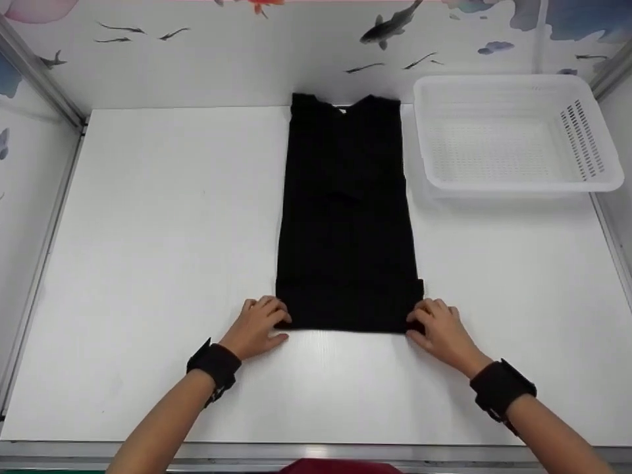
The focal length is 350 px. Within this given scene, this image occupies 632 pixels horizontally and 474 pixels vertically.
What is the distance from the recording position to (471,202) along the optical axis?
74.9cm

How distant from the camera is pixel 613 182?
2.130 ft

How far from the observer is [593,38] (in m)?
0.715

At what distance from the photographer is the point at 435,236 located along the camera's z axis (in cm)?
71.6

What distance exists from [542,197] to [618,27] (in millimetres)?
335

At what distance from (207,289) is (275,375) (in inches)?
7.98

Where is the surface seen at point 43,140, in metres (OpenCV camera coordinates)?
(-0.606, -0.215, 0.741)

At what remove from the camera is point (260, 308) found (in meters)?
0.587

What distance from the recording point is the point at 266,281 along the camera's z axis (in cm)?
66.2

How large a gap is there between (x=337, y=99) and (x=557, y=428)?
0.711m

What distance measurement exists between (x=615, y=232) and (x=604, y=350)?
0.944 ft

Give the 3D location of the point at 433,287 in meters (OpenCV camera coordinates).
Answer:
(0.219, 0.094, 0.668)

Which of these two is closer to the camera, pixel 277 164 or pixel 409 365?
pixel 409 365

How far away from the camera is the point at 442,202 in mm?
748

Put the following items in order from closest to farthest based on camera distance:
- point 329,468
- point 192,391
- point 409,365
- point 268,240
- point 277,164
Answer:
1. point 192,391
2. point 329,468
3. point 409,365
4. point 268,240
5. point 277,164

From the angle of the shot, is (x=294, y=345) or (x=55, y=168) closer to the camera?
(x=294, y=345)

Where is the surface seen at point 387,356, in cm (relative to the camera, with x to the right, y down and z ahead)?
(12.3, 20.9, 62.0)

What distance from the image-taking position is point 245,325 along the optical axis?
1.854ft

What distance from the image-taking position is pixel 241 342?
0.541 metres

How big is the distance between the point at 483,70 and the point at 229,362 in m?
0.765

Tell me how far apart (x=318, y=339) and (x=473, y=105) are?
0.598 metres

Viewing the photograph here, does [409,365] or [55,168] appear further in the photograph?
[55,168]

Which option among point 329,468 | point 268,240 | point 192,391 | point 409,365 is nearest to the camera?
point 192,391
